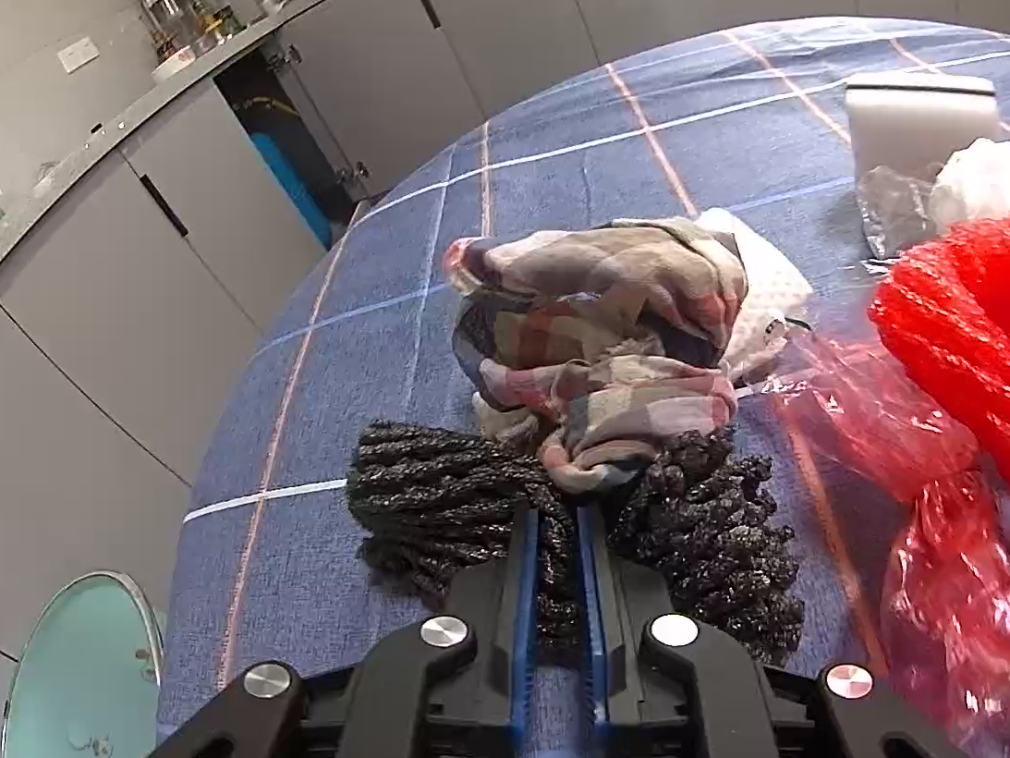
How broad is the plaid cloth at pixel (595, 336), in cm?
6.7 cm
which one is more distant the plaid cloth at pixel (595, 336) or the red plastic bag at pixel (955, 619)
the plaid cloth
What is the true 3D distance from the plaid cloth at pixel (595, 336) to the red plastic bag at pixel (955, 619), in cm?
9.8 cm
